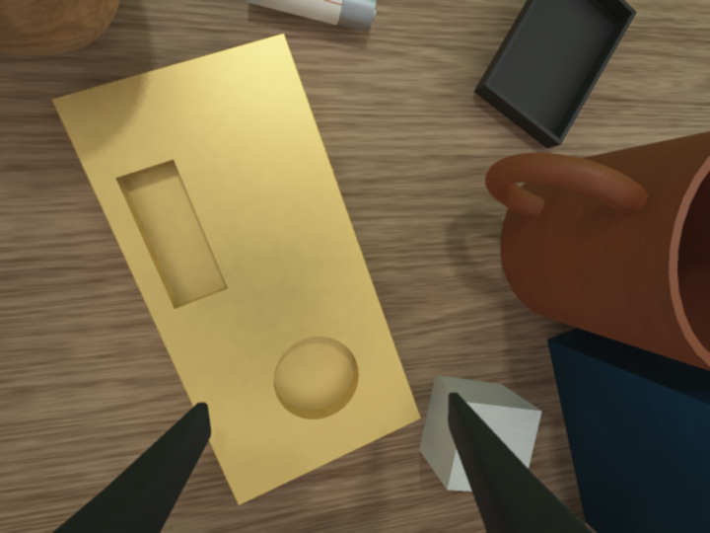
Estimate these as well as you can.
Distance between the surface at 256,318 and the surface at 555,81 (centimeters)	17.9
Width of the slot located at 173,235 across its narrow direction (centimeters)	2.2
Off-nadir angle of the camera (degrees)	14
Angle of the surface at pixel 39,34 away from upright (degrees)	8
